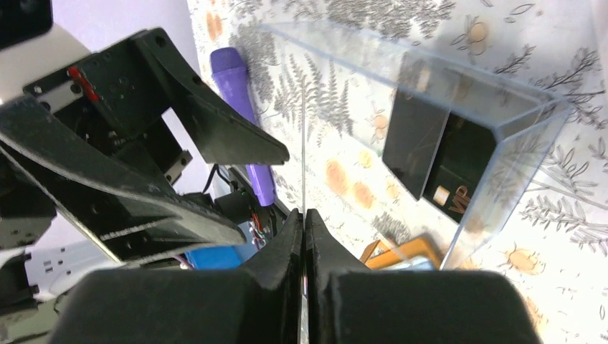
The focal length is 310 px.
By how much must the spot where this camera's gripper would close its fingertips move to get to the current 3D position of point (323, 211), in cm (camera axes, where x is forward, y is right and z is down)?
(22.9, 2.0, 2.6)

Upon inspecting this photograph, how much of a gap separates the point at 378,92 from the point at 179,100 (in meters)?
0.146

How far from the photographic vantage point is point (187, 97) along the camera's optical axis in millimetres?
207

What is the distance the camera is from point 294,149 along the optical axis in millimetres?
392

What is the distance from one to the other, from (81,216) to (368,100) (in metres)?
0.209

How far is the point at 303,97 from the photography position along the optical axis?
1.108 ft

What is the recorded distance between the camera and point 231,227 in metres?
0.161

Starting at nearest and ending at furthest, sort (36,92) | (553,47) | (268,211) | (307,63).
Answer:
(553,47)
(36,92)
(307,63)
(268,211)

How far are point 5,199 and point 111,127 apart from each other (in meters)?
0.120

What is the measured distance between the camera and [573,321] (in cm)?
17.0

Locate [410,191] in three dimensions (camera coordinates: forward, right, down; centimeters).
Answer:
(22.8, 7.6, 1.2)

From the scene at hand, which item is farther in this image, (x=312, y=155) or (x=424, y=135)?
(x=312, y=155)

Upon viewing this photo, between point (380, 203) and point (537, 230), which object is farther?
point (380, 203)

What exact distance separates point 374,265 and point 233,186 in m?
0.404

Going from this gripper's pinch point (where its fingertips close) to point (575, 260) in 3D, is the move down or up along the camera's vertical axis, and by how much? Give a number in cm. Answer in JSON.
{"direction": "down", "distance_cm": 2.6}

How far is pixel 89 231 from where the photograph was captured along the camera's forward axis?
16.7 centimetres

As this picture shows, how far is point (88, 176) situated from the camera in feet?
0.480

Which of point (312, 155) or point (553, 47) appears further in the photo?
point (312, 155)

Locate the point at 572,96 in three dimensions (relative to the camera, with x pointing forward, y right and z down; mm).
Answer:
(140, 121, -36)

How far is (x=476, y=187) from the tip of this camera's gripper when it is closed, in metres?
0.096

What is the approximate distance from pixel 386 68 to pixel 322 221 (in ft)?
0.483

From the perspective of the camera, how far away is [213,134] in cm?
22.0

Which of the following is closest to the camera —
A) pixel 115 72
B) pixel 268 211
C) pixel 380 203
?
pixel 115 72

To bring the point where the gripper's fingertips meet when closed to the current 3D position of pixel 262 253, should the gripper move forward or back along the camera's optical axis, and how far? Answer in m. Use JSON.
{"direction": "back", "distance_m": 0.058}

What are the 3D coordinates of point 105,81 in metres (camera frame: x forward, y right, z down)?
(0.181, -0.119, -0.056)

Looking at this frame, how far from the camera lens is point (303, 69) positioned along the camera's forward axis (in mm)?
319

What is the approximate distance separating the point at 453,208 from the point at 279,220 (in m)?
0.348
